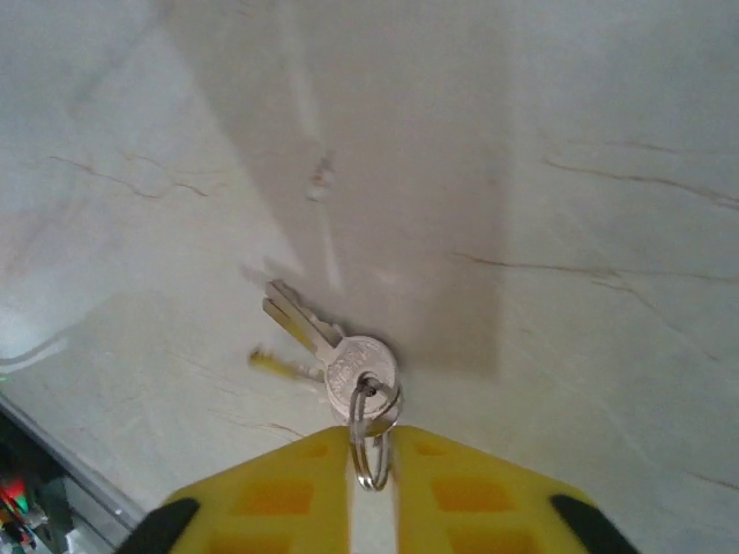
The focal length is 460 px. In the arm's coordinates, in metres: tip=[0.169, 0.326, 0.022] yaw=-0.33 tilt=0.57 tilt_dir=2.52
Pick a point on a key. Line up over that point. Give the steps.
Key: pixel (335, 364)
Going straight down, the gripper lands at: (384, 435)
Gap right in the picture ≈ -0.014 m
Gap up in the picture ≈ 0.012 m
Picture right, in the arm's axes = (cos(yaw), sin(yaw)) = (cos(-0.33), sin(-0.33)) = (0.946, -0.324)
Picture up, in the arm's axes = (-sin(yaw), cos(yaw)) = (0.324, 0.946)
Move = gap right × picture right + gap up × picture up = -0.014 × (0.946, -0.324) + 0.012 × (0.324, 0.946) = (-0.009, 0.016) m
New position = tip + move = (0.169, 0.326) + (-0.009, 0.016) = (0.160, 0.342) m
Length of the move = √((-0.009)² + 0.016²) = 0.018 m
Lined up before the move (within 0.02 m)? 0.018 < 0.02, so yes
